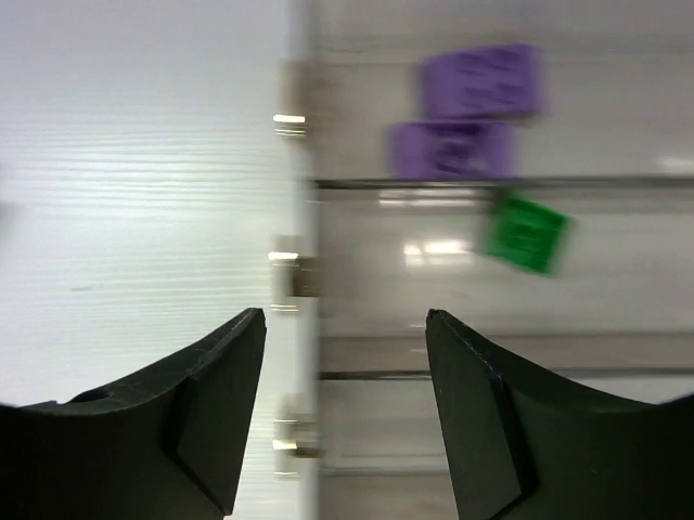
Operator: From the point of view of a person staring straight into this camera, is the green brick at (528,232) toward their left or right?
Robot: left
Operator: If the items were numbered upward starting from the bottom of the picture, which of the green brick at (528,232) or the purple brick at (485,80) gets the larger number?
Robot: the purple brick
